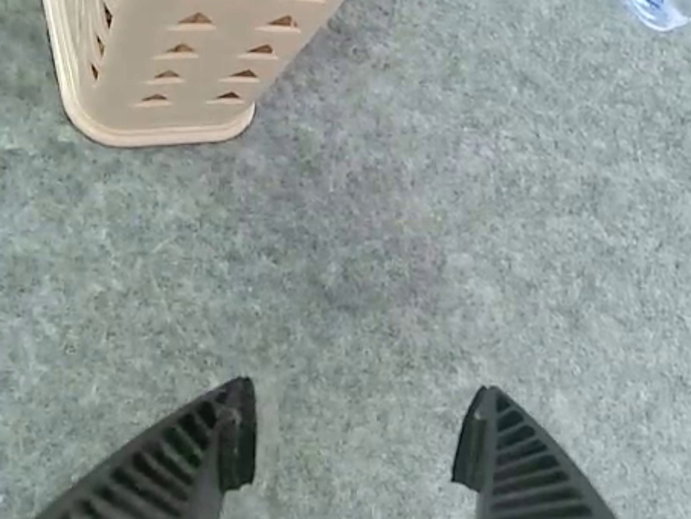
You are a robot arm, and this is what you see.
> What's nearer the camera in this picture, the basket near (197, 22) or the spot at pixel (609, 455)?
the basket near (197, 22)
> What's nearer the camera in this picture, the spot at pixel (173, 489) or the spot at pixel (388, 341)?
the spot at pixel (173, 489)
> What's nearer the camera in this picture, the spot at pixel (119, 78) or the spot at pixel (516, 144)?
the spot at pixel (119, 78)
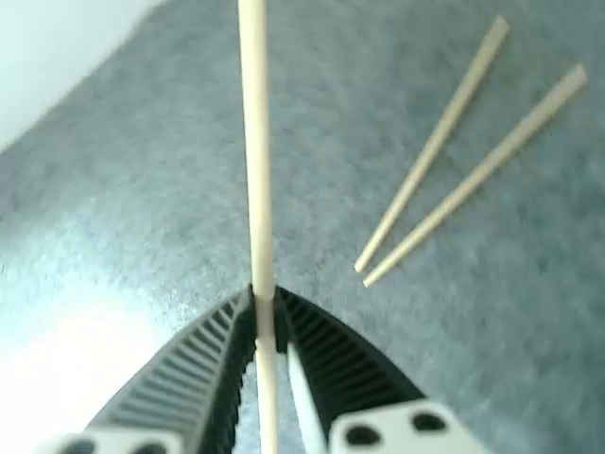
> What's nearer the camera in this picture, the spot at pixel (471, 387) or the grey bench near (143, 189)?
the spot at pixel (471, 387)
> What's nearer the camera in this picture, the spot at pixel (474, 202) or the spot at pixel (73, 134)?
the spot at pixel (474, 202)
> What's nearer the camera in this picture, the spot at pixel (500, 13) or the spot at pixel (106, 383)?
the spot at pixel (500, 13)
